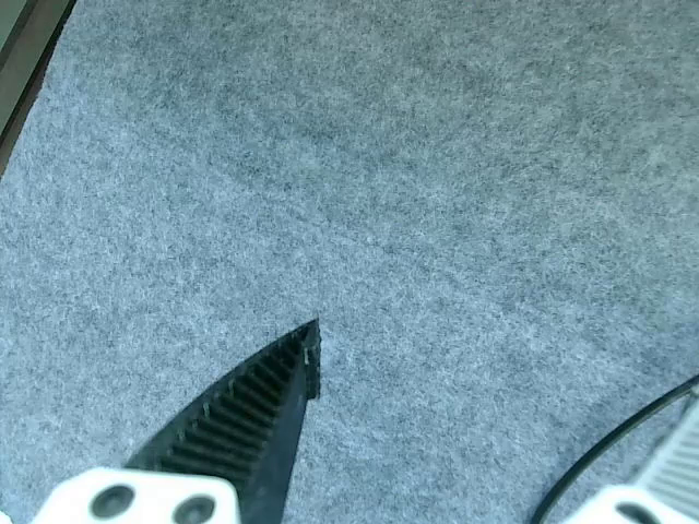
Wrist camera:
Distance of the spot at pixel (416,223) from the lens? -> around 21.8 cm
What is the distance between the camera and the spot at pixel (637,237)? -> around 19.7 cm
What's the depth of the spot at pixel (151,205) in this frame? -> around 24.9 cm
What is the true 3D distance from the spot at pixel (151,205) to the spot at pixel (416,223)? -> around 13.4 cm
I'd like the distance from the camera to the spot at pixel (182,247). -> around 24.3 cm
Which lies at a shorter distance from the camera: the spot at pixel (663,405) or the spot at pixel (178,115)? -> the spot at pixel (663,405)
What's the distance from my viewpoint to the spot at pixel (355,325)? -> around 22.1 cm
